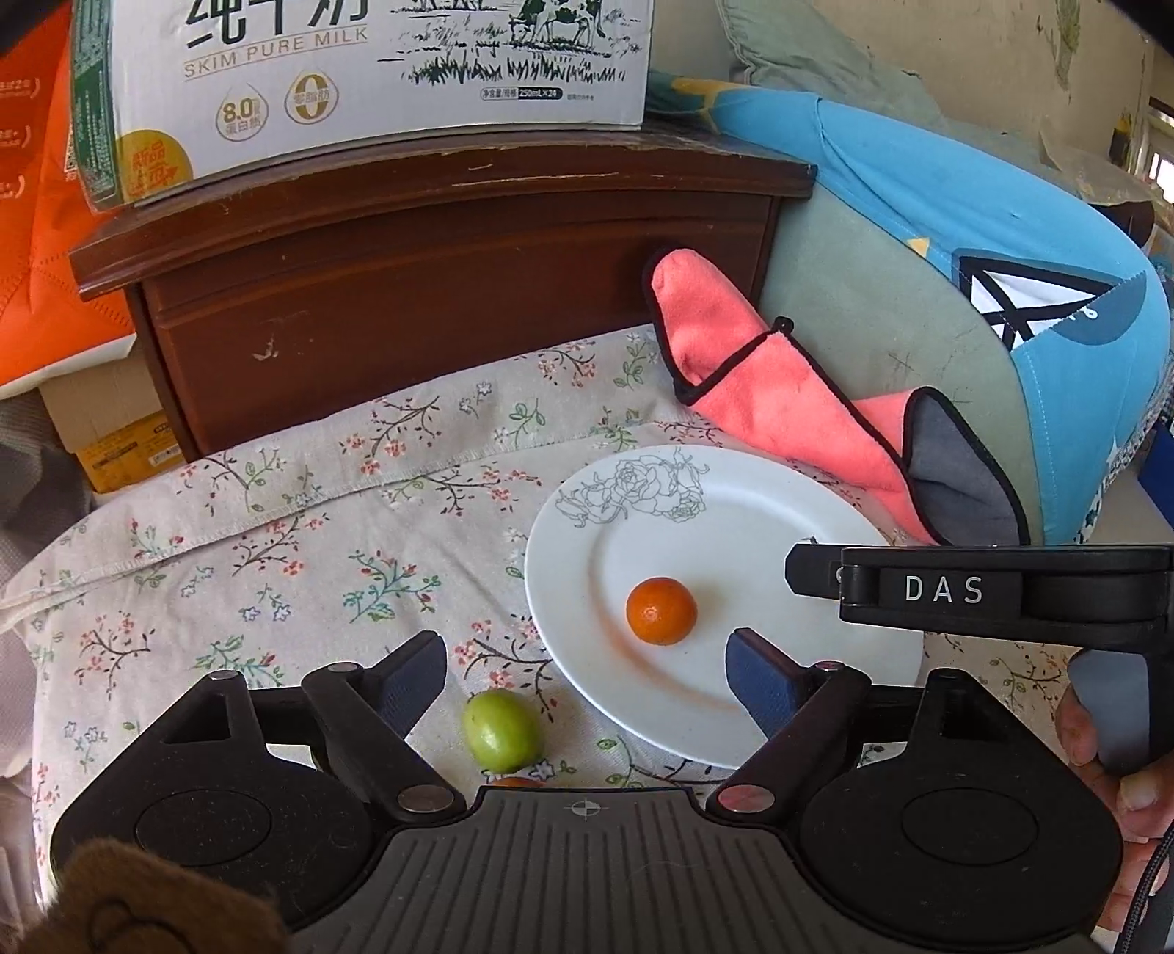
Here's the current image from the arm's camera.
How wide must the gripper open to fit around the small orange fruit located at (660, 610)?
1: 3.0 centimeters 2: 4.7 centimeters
1
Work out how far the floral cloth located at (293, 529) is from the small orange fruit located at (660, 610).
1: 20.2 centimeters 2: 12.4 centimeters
1
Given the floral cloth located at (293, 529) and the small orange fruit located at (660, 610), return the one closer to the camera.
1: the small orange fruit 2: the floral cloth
1
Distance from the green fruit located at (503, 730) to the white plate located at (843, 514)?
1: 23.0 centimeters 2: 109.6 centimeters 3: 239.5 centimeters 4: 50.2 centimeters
1
